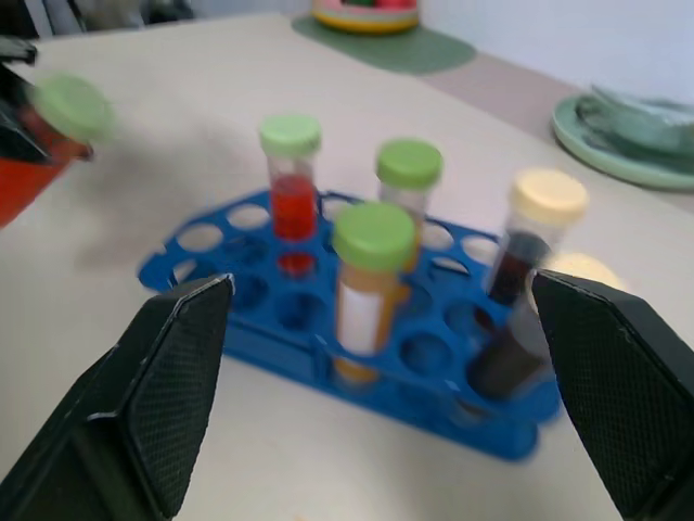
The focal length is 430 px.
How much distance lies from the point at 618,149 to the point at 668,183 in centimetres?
6.0

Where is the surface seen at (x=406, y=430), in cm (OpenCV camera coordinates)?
(3.6, 9.5, 23.9)

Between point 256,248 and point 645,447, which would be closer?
point 645,447

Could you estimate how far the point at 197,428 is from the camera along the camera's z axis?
0.077 m

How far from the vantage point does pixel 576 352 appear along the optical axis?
82 mm

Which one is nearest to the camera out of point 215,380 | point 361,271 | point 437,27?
point 215,380

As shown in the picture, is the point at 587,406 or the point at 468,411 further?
the point at 468,411

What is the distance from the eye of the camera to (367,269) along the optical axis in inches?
7.03

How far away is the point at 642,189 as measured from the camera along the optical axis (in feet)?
1.380

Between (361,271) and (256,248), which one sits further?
(256,248)

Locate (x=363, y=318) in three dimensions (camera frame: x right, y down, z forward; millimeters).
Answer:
(10, 27, 202)

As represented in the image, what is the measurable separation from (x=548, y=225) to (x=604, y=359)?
15.1 cm

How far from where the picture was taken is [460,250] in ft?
0.935

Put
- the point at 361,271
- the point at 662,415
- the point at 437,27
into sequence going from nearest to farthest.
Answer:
the point at 662,415, the point at 361,271, the point at 437,27

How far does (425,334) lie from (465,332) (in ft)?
0.081

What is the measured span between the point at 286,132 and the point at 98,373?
204mm

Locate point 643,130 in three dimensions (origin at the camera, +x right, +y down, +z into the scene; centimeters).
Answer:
(30.6, -13.2, 42.9)

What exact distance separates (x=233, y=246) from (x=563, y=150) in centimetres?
38.6

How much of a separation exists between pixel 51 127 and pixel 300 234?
0.146 metres

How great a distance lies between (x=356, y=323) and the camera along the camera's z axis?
207mm

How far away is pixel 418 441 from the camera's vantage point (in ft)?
0.769

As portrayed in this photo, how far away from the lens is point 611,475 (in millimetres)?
71

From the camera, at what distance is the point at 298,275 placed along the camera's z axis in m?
0.268
